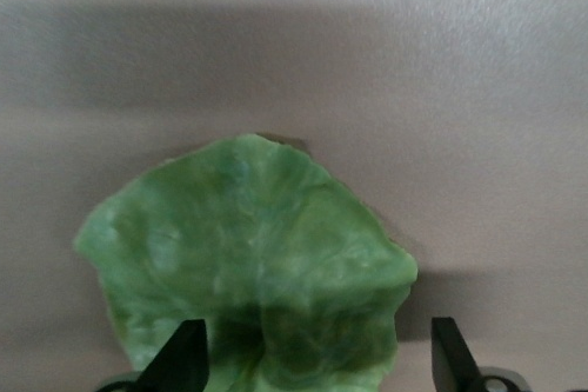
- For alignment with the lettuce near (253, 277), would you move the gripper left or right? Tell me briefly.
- Hmm, left.
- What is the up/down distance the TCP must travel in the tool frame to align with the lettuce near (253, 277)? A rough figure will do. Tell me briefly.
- About 3 cm up.
